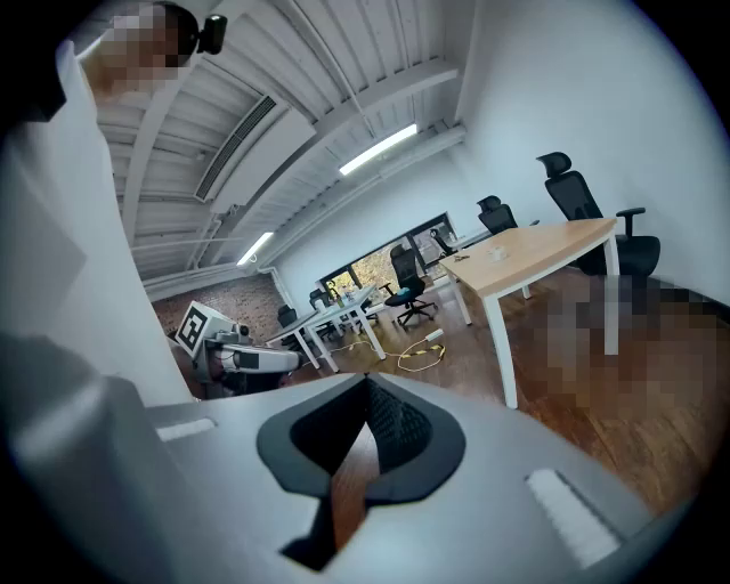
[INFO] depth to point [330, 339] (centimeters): 355
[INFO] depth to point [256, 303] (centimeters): 392
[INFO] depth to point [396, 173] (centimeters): 314
